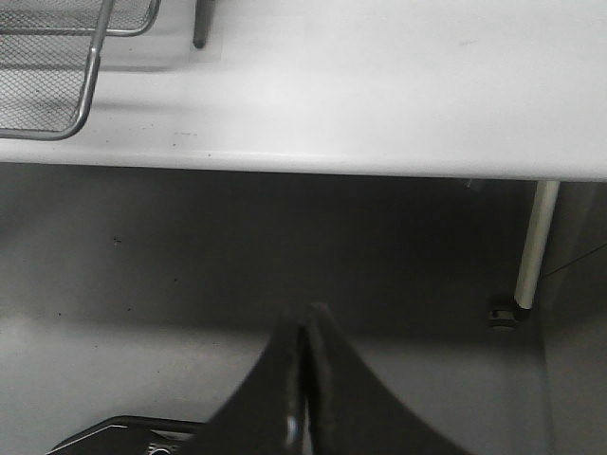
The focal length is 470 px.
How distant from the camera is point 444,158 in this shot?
0.387 metres

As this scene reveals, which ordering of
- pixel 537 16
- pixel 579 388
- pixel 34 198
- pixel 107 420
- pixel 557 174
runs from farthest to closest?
pixel 34 198, pixel 107 420, pixel 579 388, pixel 537 16, pixel 557 174

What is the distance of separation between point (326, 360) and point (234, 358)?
41.29 inches

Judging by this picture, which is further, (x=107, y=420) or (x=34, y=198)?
(x=34, y=198)

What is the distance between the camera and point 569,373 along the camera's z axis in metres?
0.874

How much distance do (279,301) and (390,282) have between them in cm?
26.9

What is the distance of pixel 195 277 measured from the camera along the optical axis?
1148 mm

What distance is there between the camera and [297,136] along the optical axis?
0.400 meters

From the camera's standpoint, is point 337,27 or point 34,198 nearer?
point 337,27

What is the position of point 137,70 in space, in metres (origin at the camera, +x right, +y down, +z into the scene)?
(-0.149, -0.133, 0.430)

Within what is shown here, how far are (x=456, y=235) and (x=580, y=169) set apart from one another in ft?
2.557

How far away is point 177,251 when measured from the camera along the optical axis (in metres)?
1.173

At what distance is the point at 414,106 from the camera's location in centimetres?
40.5

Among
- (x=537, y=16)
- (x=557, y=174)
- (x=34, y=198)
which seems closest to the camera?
(x=557, y=174)

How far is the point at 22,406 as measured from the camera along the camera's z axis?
1058 mm

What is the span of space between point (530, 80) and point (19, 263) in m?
1.218

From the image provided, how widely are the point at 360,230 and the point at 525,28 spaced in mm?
759

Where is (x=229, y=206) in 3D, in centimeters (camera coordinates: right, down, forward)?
(-18.2, -2.7, 120.2)

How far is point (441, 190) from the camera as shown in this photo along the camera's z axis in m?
1.184

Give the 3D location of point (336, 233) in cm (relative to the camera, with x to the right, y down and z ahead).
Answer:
(8.9, 4.3, 116.0)

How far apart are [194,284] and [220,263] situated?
79 mm

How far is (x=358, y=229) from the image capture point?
1.158m

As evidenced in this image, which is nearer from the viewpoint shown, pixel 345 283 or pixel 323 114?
pixel 323 114
